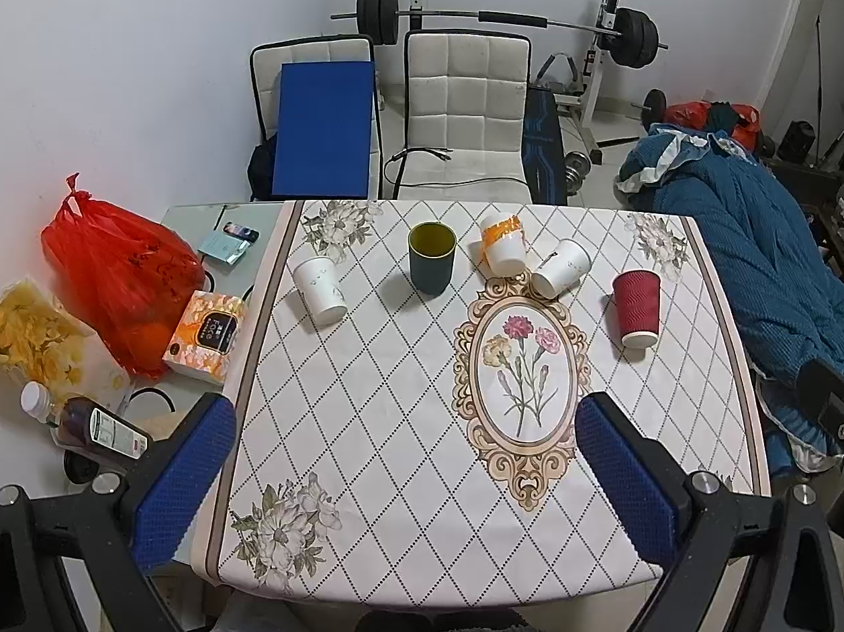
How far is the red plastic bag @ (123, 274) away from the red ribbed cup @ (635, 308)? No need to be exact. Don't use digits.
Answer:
seven hundred eighty-six millimetres
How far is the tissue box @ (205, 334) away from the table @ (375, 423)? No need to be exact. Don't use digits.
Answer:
two hundred eighty-eight millimetres
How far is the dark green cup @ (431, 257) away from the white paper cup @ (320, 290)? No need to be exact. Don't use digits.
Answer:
one hundred seventy-two millimetres
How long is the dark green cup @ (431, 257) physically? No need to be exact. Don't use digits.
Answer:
one hundred twenty-two millimetres
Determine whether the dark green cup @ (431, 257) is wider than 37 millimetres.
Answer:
yes
